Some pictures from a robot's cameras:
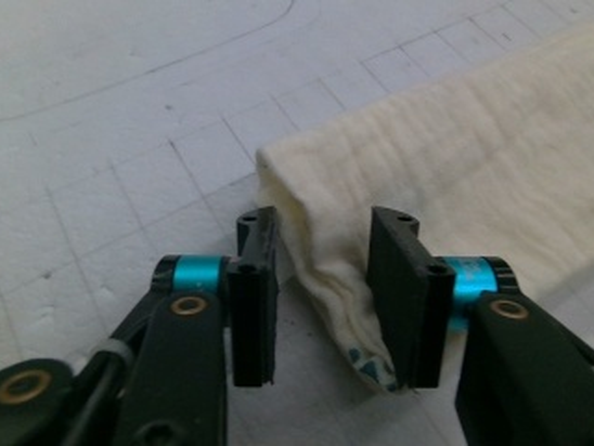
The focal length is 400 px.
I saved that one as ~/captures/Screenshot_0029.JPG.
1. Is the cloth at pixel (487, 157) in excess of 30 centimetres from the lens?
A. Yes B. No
B.
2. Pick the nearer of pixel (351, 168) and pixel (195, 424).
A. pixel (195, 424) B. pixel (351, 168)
A.
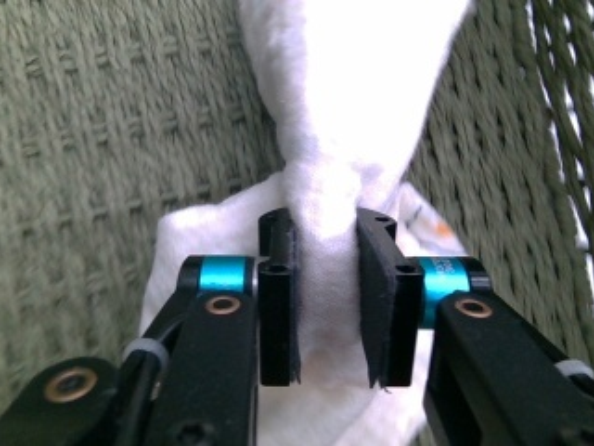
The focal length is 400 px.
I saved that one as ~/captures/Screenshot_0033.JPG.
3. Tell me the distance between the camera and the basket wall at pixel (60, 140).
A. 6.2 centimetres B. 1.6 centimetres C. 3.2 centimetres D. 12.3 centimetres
D.
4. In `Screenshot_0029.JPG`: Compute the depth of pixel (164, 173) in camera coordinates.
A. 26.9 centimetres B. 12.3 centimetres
B.
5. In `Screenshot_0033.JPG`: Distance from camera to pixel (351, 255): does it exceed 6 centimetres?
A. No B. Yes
B.
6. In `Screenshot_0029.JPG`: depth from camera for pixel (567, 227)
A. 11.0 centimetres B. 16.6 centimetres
A.
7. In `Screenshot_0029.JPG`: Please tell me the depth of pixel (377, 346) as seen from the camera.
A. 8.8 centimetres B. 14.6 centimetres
A.
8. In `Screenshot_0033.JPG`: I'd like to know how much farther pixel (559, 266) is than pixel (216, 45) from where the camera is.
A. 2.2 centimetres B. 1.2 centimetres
A.
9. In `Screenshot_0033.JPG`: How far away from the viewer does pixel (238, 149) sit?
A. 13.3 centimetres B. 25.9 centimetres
A.
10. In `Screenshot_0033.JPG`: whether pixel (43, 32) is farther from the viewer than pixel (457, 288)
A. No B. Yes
B.
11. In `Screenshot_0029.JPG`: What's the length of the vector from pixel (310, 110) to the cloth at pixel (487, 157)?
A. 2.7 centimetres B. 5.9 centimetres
B.
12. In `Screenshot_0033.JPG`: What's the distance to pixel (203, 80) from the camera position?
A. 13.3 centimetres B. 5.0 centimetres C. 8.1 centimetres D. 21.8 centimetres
A.
